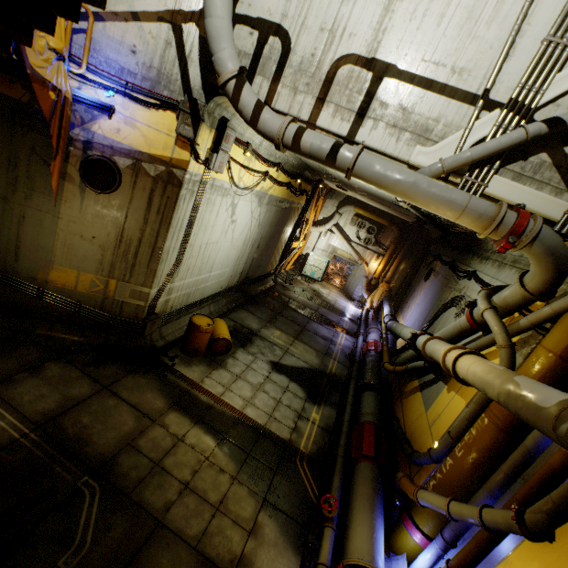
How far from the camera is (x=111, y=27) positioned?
567cm

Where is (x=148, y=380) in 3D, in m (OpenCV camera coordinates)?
(-3.62, 2.58, 7.81)

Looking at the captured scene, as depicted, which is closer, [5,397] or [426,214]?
[5,397]

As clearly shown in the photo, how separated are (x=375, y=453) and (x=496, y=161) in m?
7.14

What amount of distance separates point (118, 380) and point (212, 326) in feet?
9.42

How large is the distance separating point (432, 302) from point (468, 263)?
238cm

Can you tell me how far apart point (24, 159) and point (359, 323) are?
17.2 m

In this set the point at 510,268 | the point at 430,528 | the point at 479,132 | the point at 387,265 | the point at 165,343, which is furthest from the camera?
the point at 387,265

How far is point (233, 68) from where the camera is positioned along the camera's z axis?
5.38m

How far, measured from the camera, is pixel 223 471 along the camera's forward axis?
641 centimetres

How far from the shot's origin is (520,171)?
502 cm

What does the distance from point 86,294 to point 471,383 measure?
8.76 m

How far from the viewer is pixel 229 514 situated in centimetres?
568

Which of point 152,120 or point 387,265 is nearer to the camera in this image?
point 152,120

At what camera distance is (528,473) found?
4.85 m

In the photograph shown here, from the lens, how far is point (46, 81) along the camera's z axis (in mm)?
4917

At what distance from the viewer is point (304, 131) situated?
17.9 ft

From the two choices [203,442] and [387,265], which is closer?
[203,442]

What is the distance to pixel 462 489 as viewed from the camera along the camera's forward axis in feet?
17.8

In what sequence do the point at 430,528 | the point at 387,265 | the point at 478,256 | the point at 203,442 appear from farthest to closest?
the point at 387,265
the point at 478,256
the point at 203,442
the point at 430,528

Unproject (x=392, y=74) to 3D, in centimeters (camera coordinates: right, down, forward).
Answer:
(196, -378, 532)

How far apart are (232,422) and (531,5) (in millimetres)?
10021

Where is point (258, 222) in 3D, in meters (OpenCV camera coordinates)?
(-1.09, -2.69, 12.73)
